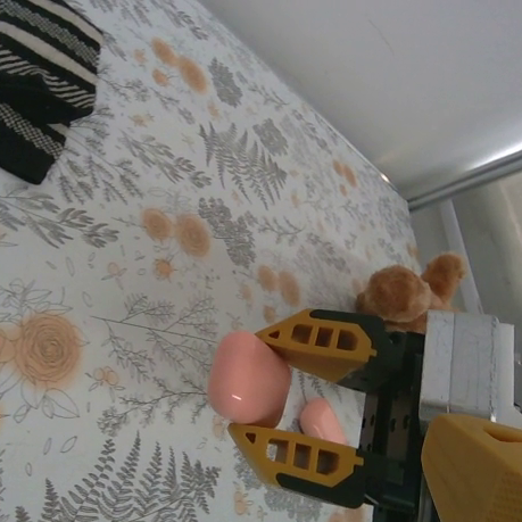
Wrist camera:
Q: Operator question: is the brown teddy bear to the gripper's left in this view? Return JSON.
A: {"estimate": false}
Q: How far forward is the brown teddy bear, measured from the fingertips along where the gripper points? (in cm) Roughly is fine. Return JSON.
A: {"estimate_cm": 34}
